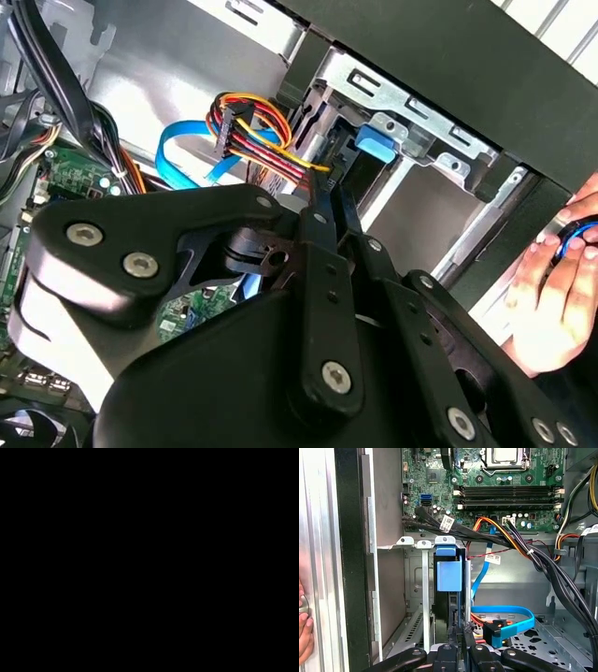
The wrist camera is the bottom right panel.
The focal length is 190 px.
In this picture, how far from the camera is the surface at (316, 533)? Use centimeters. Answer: around 32.4 cm
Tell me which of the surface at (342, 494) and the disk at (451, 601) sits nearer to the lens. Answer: the surface at (342, 494)
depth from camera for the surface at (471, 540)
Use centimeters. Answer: around 23.9 cm
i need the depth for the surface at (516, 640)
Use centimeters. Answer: around 25.4 cm
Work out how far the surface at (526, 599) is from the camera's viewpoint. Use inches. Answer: around 12.5 in
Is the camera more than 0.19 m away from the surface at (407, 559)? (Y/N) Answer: Y
